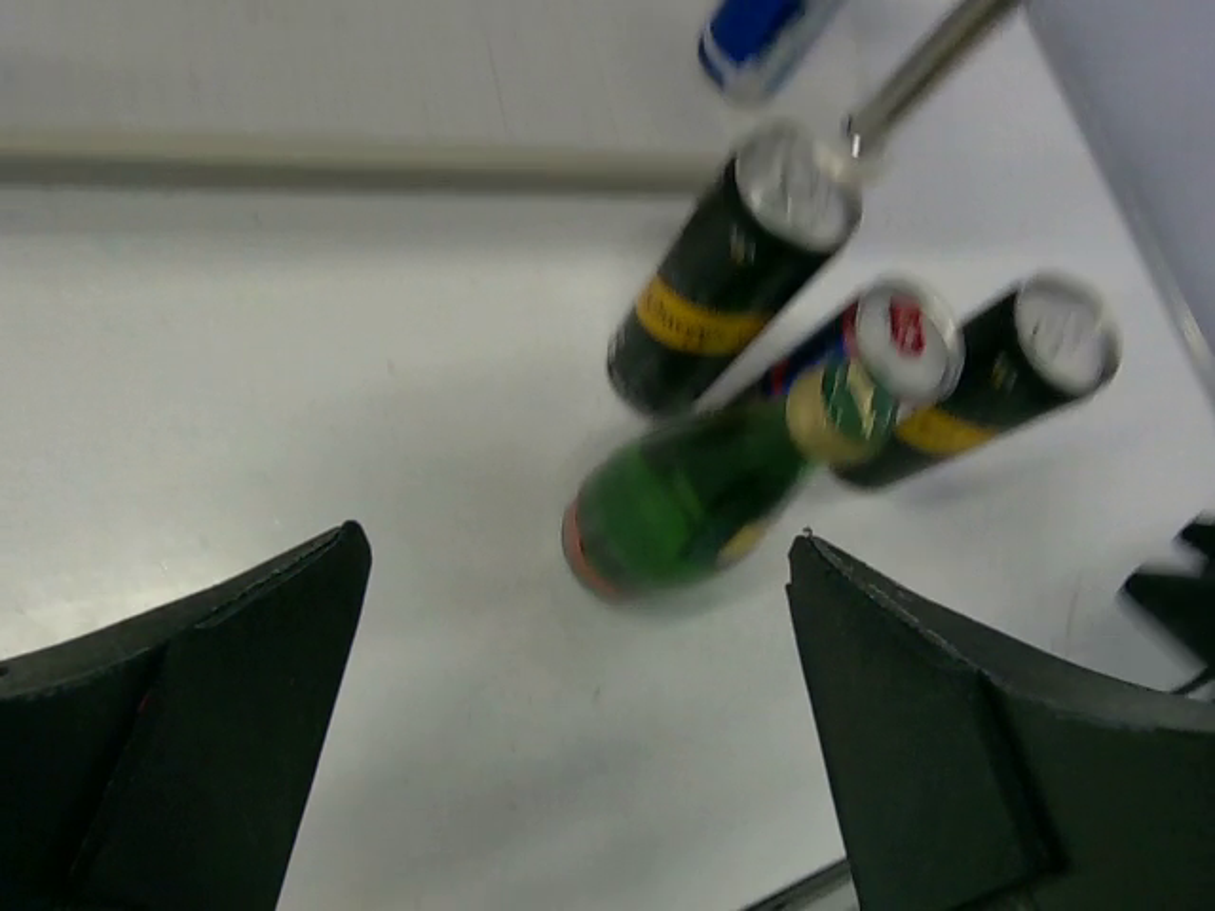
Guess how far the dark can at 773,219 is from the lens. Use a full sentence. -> The z-distance from the camera to the dark can at 773,219 is 26.2 cm.
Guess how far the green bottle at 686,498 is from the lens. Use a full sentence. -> The camera sees the green bottle at 686,498 at a depth of 25.7 cm.
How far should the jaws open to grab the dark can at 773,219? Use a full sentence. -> A gripper closing on the dark can at 773,219 needs an opening of about 5.0 cm.
